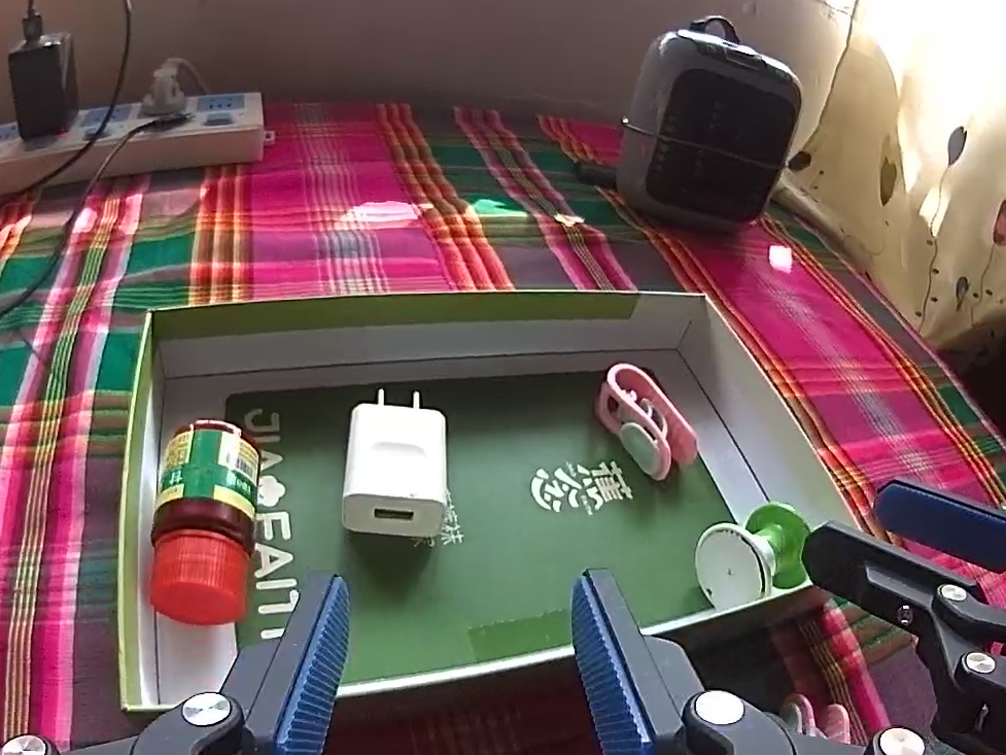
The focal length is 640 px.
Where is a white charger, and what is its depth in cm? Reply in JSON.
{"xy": [393, 468], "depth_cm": 19.8}
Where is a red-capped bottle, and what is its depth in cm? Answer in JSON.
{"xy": [203, 517], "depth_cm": 16.3}
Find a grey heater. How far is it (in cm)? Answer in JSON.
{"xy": [710, 131], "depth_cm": 35.2}
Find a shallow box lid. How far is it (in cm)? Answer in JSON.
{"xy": [417, 332], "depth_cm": 24.8}
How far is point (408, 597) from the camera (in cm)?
19.0
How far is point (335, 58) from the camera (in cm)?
46.4
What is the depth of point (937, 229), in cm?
47.4
